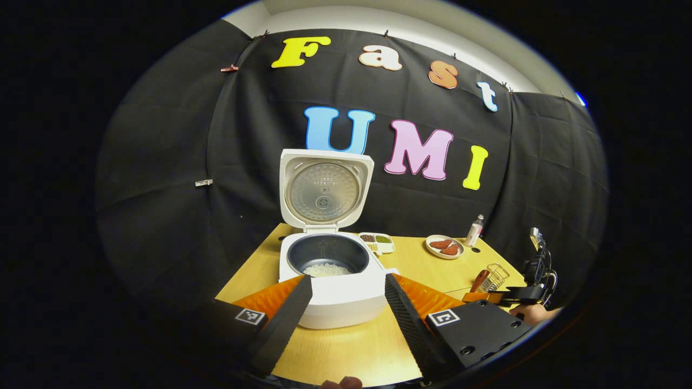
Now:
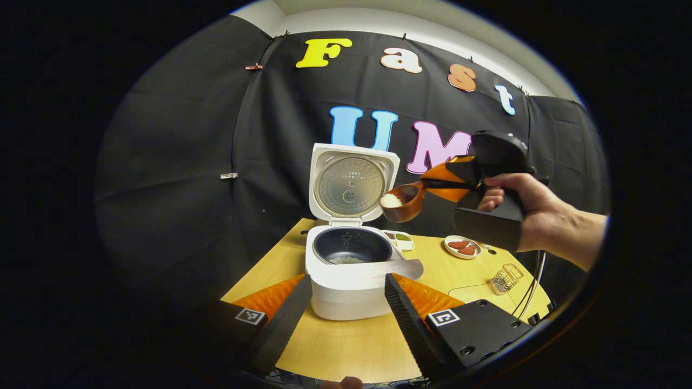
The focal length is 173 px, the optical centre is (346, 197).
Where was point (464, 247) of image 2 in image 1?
[447, 247]
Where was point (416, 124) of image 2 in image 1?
[394, 123]
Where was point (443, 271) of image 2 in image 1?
[425, 272]
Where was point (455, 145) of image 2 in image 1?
[435, 143]
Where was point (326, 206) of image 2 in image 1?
[299, 214]
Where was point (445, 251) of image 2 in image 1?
[427, 252]
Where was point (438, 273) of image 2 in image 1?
[420, 274]
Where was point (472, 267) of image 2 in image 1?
[455, 267]
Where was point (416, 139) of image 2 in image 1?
[393, 138]
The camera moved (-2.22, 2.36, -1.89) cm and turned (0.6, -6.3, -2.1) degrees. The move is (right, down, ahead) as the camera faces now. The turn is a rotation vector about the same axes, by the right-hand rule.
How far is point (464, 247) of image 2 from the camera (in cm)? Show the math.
Match in image 1: (447, 247)
Lens distortion: too large to triangulate
Depth ≈ 64.8 cm
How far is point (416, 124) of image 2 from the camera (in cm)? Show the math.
Match in image 1: (394, 123)
Lens distortion: too large to triangulate
Depth ≈ 71.8 cm
